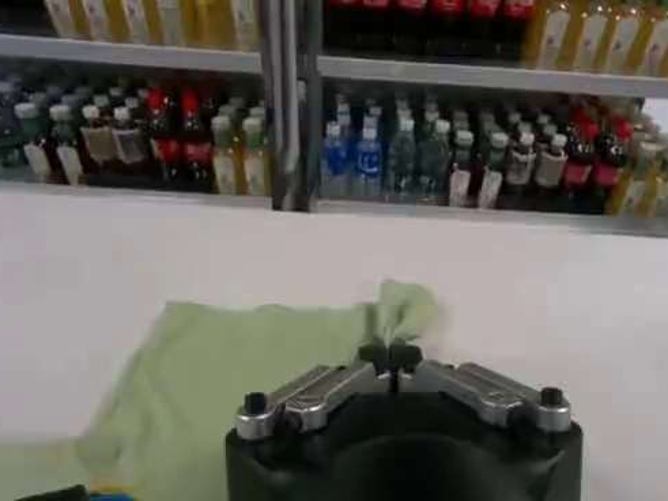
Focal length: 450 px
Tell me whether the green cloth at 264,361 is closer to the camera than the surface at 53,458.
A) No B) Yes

A)

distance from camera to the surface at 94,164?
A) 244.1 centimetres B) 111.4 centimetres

B)

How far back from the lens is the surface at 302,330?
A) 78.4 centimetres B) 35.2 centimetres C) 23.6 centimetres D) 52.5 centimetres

C)

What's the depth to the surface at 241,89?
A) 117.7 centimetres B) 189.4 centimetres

A)

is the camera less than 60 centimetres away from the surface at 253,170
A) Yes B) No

B)

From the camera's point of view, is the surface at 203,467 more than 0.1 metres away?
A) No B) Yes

B)

